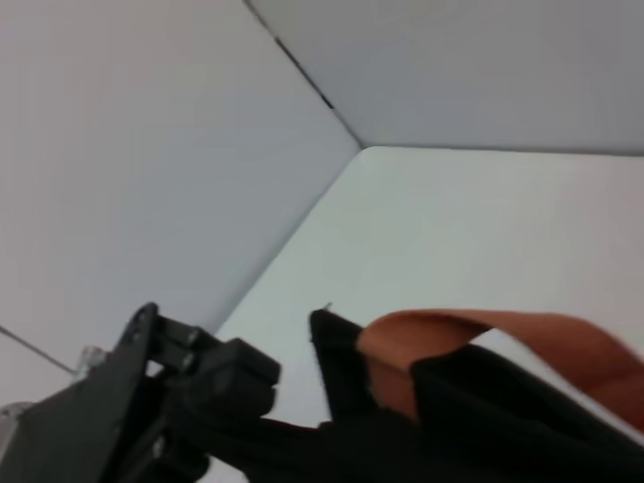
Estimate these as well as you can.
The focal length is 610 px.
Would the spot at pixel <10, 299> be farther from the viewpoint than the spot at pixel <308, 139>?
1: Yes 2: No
2
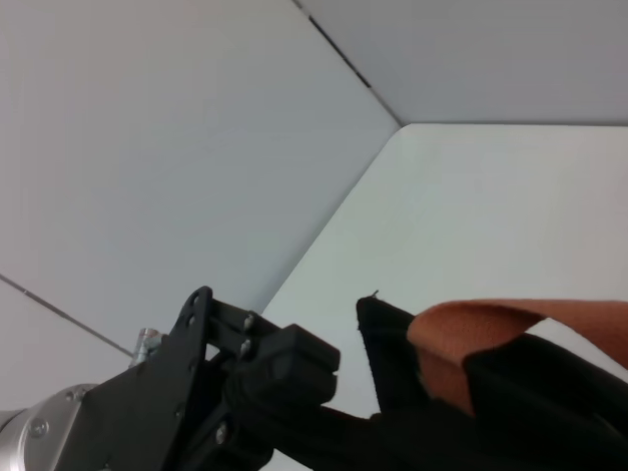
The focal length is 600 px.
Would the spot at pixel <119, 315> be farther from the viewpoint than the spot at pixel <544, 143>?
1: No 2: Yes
2
